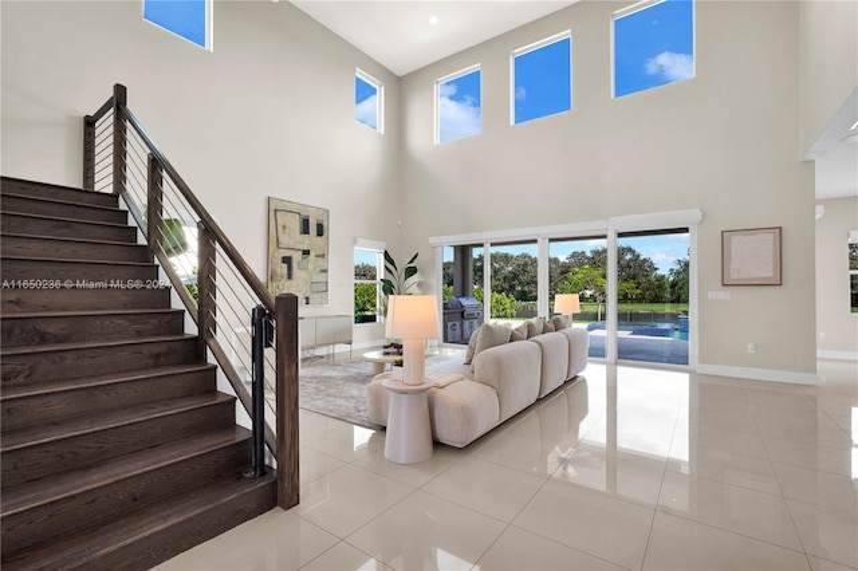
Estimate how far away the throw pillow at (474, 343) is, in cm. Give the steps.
Endpoints: (477, 327), (467, 365)
Actual span ≈ 38.3 cm
Span in the image = √((477 - 467)² + (365 - 327)²) = 39 px
Focal length ≈ 400 px
Depth = focal length · actual span / span in the image = 400 · 38.3 / 39 = 392.8 cm
